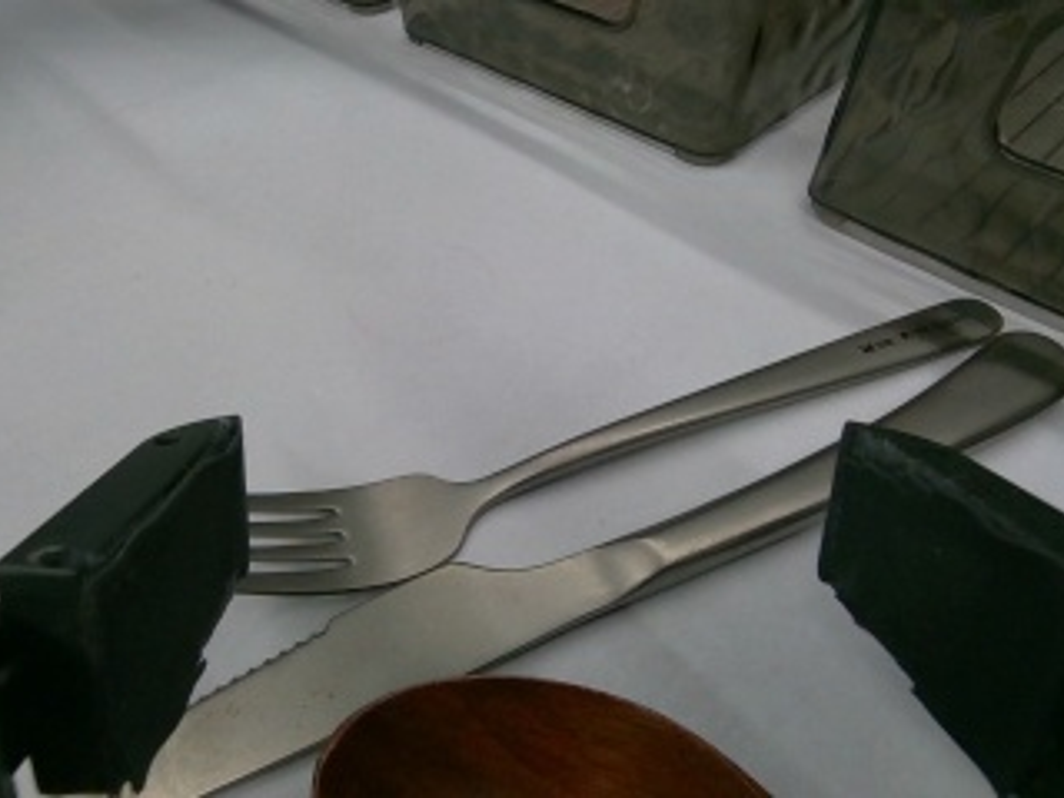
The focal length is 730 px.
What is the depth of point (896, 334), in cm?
16.4
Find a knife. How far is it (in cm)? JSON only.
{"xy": [463, 616], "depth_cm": 12.8}
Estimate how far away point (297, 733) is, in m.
0.12
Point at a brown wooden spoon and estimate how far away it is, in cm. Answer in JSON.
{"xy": [483, 736], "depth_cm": 10.8}
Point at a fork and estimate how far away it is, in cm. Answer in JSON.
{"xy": [347, 540], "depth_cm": 14.1}
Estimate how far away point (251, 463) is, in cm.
15.7
